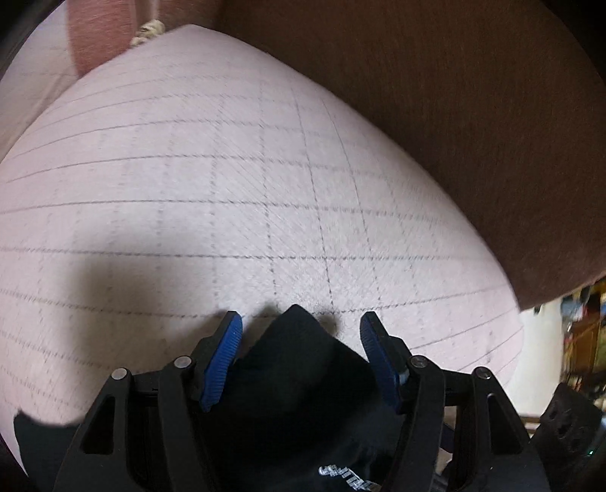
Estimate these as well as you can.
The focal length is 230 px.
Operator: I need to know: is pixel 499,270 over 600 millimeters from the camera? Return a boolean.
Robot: False
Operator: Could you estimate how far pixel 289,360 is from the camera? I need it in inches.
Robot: About 4.4 inches.
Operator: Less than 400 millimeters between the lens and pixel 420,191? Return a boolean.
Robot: True
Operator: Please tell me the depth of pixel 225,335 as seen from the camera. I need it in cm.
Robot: About 9.2 centimeters from the camera.
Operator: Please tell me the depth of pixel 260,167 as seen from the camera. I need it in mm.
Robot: Estimated at 159 millimeters.
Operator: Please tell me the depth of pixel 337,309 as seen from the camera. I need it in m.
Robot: Somewhere near 0.146 meters.
